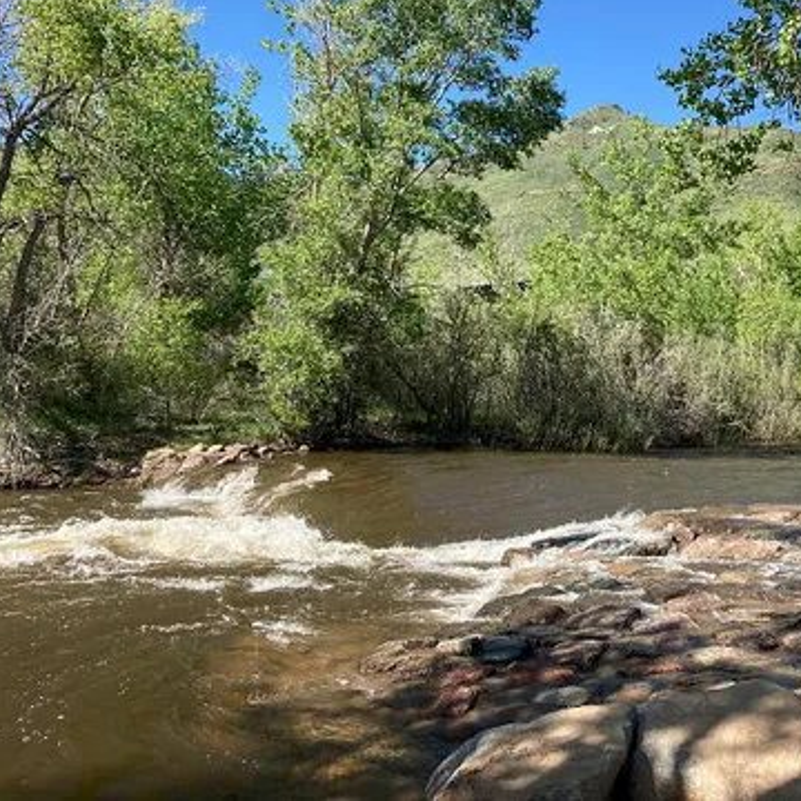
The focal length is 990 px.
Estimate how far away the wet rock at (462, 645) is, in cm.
724.4
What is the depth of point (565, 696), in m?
6.21
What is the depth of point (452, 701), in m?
6.29
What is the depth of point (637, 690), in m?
6.26
